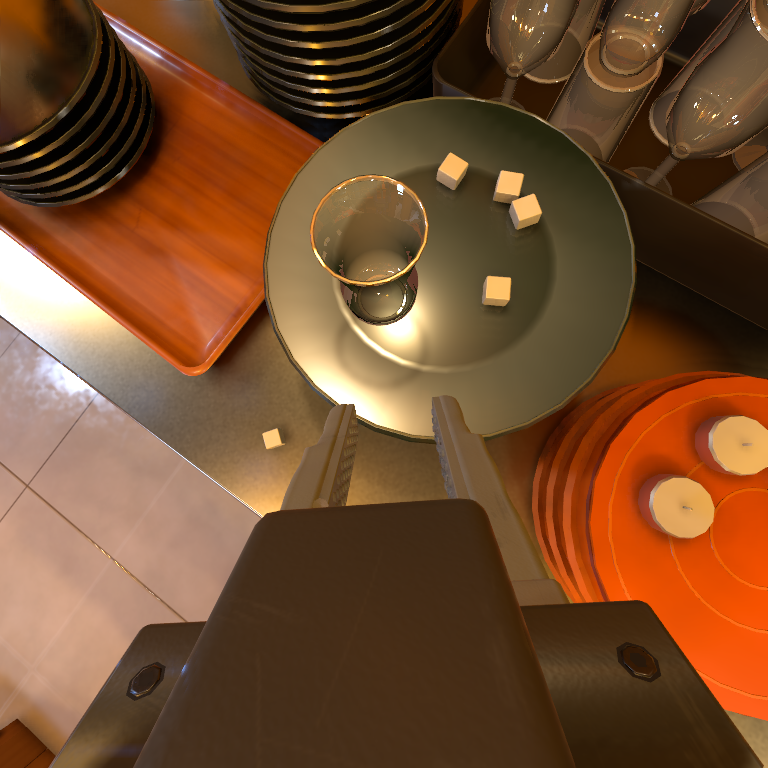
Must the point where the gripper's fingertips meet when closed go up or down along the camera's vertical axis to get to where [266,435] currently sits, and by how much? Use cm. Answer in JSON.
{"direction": "down", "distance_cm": 3.4}

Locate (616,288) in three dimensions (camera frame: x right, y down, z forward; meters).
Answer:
(0.150, -0.062, 0.234)

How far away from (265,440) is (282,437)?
1.6cm

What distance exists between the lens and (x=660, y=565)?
23.1cm

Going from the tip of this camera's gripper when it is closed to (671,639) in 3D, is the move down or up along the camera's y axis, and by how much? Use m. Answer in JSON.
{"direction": "down", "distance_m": 0.020}

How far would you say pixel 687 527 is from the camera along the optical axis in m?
0.220

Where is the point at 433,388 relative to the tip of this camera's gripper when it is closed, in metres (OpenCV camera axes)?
(0.028, -0.012, 0.071)

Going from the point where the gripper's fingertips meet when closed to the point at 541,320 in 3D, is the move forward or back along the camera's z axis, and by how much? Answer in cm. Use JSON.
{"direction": "forward", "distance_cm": 7.5}

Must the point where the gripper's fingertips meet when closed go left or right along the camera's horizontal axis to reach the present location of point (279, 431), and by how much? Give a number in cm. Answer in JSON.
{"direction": "left", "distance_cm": 10.4}

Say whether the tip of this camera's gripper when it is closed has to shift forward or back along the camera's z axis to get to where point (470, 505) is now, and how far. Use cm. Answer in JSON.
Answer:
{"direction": "back", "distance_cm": 12.1}

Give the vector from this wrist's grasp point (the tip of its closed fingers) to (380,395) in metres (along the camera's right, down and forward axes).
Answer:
(-0.007, -0.007, 0.069)

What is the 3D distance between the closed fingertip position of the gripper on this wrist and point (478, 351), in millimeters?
102

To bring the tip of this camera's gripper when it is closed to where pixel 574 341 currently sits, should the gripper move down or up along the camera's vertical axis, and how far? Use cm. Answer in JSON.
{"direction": "up", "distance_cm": 4.2}

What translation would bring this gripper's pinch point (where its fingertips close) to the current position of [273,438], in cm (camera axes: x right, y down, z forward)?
(-10.9, 3.6, 17.3)

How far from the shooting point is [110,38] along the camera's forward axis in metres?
0.331

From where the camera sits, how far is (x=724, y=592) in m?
0.226

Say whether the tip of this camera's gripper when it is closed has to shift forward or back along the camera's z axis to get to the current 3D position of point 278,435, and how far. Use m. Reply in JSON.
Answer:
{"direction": "forward", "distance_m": 0.173}

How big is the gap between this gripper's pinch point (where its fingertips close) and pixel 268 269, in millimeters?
152

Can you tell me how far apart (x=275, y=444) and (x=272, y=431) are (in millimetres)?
13

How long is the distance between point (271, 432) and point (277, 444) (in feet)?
0.042
